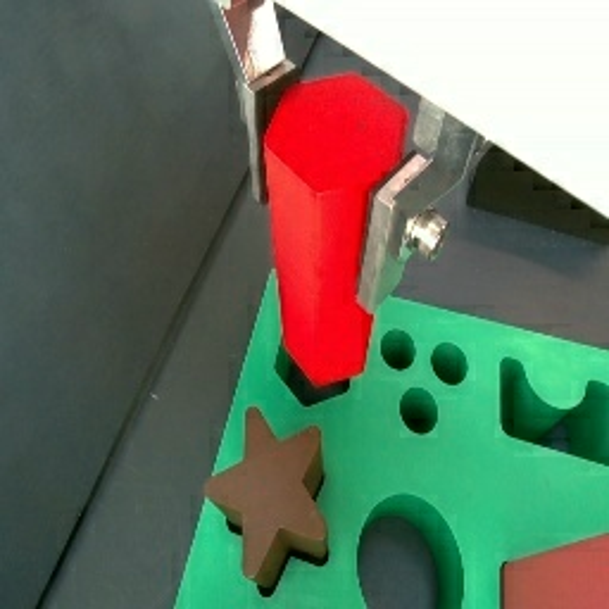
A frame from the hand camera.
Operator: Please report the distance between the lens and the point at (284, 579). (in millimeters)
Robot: The point at (284, 579) sits about 189 millimeters away.
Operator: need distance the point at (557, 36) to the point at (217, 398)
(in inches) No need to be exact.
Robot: Just about 10 inches.
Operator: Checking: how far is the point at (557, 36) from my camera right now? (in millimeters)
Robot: About 61 millimeters.
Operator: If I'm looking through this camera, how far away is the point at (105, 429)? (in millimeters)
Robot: Maybe 267 millimeters.
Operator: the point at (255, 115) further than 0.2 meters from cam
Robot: No
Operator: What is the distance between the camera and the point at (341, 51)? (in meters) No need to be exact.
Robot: Somewhere near 0.46 meters.
